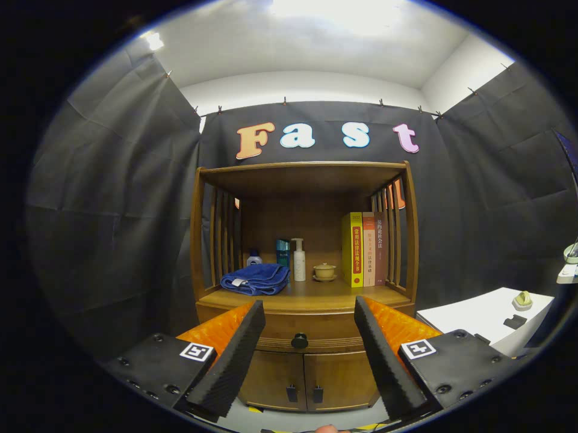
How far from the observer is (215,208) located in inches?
24.28

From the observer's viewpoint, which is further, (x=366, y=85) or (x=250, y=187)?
(x=366, y=85)

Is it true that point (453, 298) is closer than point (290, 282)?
No

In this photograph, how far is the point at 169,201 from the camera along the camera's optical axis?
1033 millimetres

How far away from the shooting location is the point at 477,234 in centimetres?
101.4

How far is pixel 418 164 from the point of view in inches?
51.02

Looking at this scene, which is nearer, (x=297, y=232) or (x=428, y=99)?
(x=297, y=232)

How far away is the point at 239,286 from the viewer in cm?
55.0

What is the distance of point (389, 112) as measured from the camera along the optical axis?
1.471 metres

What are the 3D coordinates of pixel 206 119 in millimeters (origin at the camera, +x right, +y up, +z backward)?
(-855, 1113, -1644)

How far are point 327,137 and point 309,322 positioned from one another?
1.494m

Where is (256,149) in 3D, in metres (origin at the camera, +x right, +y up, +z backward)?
(-0.280, 0.631, -1.527)

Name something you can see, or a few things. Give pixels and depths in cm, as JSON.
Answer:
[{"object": "countertop", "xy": [305, 297], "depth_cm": 52.5}, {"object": "closed wooden drawer", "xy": [305, 334], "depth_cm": 40.1}]

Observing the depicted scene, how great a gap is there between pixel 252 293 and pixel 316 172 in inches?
17.68

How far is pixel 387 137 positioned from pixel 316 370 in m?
1.789

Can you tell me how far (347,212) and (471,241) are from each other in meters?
1.215

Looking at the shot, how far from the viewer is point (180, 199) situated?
114.6 cm

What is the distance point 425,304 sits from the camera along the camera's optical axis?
103.2 cm
